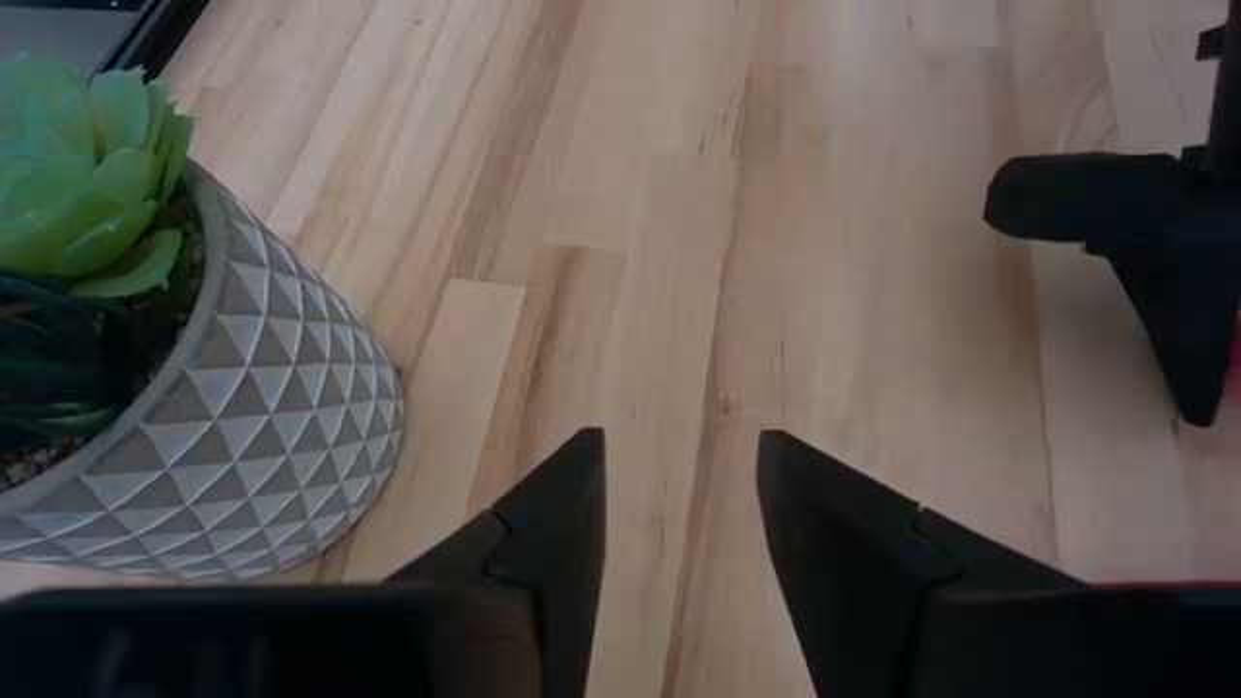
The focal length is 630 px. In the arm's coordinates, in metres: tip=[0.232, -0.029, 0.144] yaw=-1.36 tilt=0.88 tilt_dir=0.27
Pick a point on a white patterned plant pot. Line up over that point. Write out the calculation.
White patterned plant pot: pixel (235, 472)
Going straight down, the gripper lands at: (680, 604)
Offset right in the picture: about -0.136 m
Offset up in the picture: about 0.027 m
Picture right, in the arm's axes = (cos(yaw), sin(yaw)) = (cos(-1.36), sin(-1.36)) = (0.209, -0.978)
Picture up, in the arm's axes = (-sin(yaw), cos(yaw)) = (0.978, 0.209)
Move = offset right * picture right + offset up * picture up = -0.136 * (0.209, -0.978) + 0.027 * (0.978, 0.209) = (-0.002, 0.139) m
Target = tip + move = (0.232, -0.029) + (-0.002, 0.139) = (0.230, 0.110) m
Length of the move = sqrt((-0.002)^2 + 0.139^2) = 0.139 m
Lined up already (within 0.02 m)? 0.139 >= 0.02, so no
